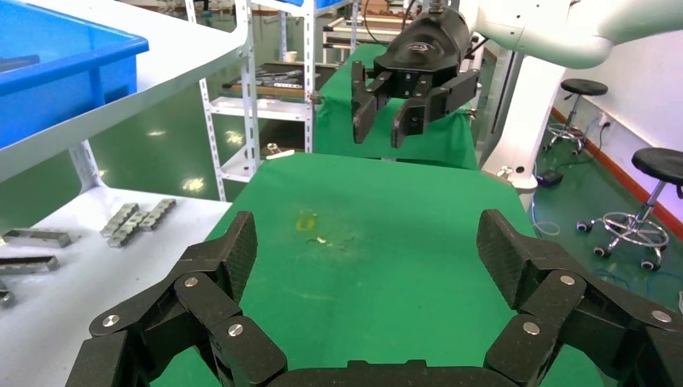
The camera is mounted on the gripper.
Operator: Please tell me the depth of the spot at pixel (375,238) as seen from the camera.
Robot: 632 millimeters.
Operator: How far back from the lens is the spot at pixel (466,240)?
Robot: 643 millimeters.
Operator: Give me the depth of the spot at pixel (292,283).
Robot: 531 millimeters.
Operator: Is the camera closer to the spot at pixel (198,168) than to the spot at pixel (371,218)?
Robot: No.
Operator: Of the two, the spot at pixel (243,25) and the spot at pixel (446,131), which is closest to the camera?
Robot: The spot at pixel (243,25).
